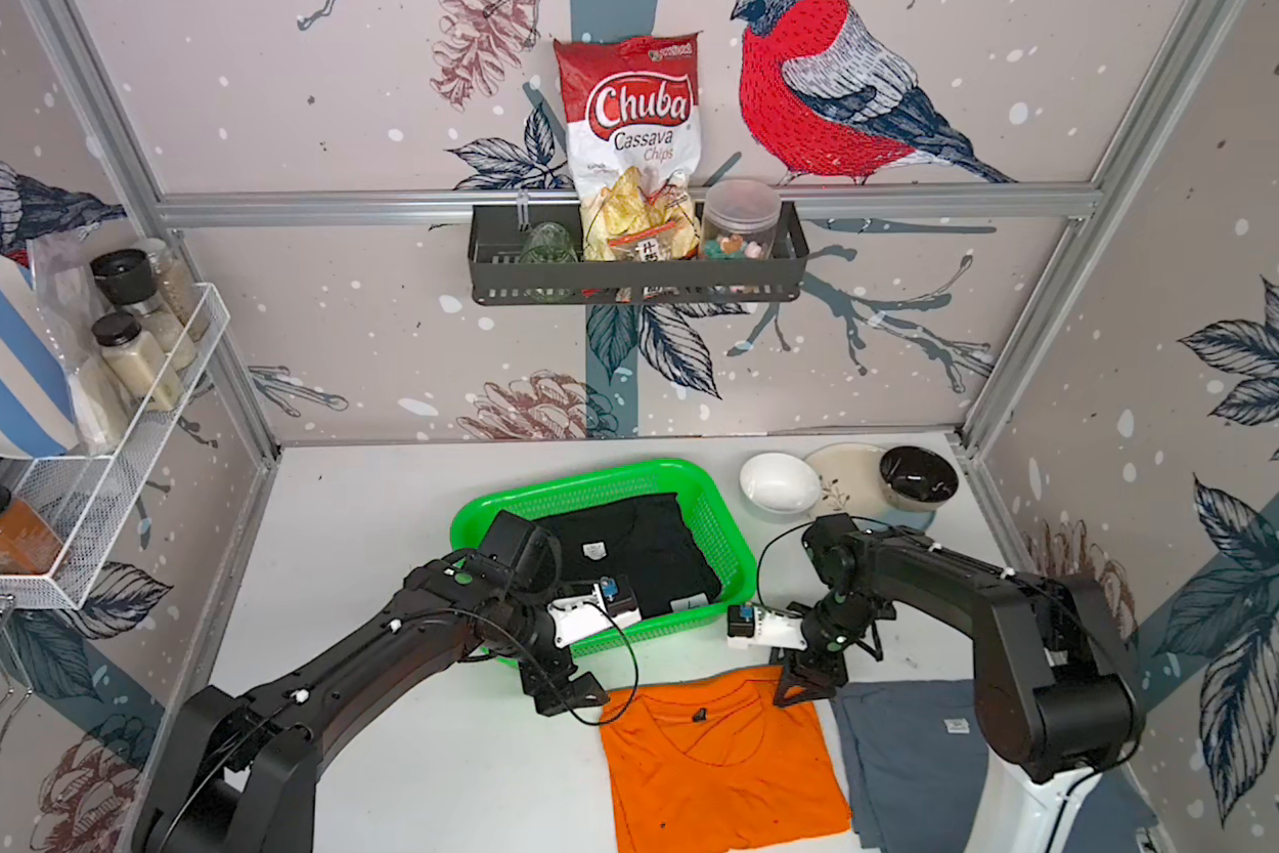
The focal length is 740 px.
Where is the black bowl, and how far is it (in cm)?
(914, 478), 113.0 cm
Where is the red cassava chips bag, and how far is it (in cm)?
(638, 200), 84.1 cm
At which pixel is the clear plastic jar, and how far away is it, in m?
(742, 212), 0.839 m
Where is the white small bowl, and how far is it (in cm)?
(780, 482), 113.0 cm
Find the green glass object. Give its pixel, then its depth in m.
(549, 240), 0.916 m
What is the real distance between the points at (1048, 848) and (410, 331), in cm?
99.0
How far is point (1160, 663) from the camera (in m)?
0.89
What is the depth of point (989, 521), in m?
1.15
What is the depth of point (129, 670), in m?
0.93
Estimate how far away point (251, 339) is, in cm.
111.3
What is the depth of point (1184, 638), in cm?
84.9
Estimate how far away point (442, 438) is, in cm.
127.1
